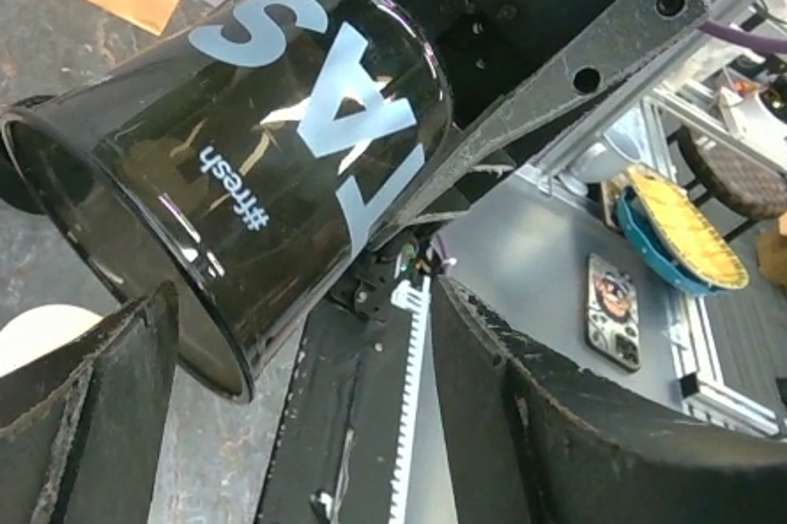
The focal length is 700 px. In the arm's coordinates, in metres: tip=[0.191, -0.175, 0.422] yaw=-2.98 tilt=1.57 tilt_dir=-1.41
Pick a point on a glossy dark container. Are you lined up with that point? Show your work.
Glossy dark container: at (230, 169)
Going straight down, the gripper lands at: (301, 285)
Error right in the picture ~ -0.024 m
Error up in the picture ~ 0.007 m
Picture right, in the arm's axes = (cos(yaw), sin(yaw)) = (cos(-2.98), sin(-2.98)) = (-0.987, -0.161)
Picture up, in the arm's axes = (-sin(yaw), cos(yaw)) = (0.161, -0.987)
Move = error right * picture right + error up * picture up = -0.024 * (-0.987, -0.161) + 0.007 * (0.161, -0.987) = (0.025, -0.003) m
New position = tip + move = (0.191, -0.175) + (0.025, -0.003) = (0.216, -0.178) m
Length of the move = sqrt(0.025**2 + (-0.003)**2) = 0.025 m
Lined up (within 0.02 m)? 0.025 >= 0.02, so no
